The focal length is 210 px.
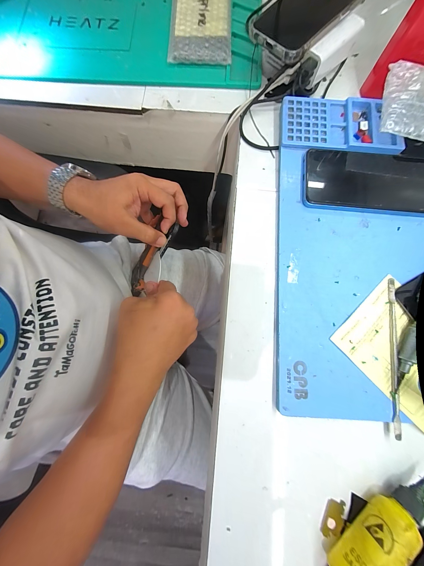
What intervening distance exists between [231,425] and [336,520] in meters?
0.132

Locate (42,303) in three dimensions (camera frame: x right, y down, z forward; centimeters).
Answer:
(-18.7, 2.2, 23.0)

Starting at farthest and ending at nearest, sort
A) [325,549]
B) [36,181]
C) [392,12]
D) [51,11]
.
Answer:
[392,12], [51,11], [36,181], [325,549]

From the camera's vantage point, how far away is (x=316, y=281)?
0.239m

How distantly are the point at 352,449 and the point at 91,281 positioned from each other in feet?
1.202

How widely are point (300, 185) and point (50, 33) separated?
43.9 centimetres

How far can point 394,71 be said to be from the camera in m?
0.236

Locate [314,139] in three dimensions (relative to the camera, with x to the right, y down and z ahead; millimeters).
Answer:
(130, -182, 266)

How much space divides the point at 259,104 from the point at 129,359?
368 millimetres

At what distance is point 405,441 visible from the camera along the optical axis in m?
0.217

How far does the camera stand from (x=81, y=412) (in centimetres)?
27.1

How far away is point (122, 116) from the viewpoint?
0.999 feet

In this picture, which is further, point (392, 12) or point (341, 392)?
point (392, 12)

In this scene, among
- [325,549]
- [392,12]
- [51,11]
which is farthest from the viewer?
[392,12]

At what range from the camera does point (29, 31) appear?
0.316m

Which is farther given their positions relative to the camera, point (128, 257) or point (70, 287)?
point (128, 257)

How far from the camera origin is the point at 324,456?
8.45 inches

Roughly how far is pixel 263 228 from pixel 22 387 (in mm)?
301

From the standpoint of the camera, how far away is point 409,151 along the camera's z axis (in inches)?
10.37

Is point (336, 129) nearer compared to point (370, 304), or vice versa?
point (370, 304)

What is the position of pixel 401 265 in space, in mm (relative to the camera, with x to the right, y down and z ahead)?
(222, -21, 246)

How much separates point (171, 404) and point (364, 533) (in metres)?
0.299

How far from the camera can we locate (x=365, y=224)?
0.254 metres
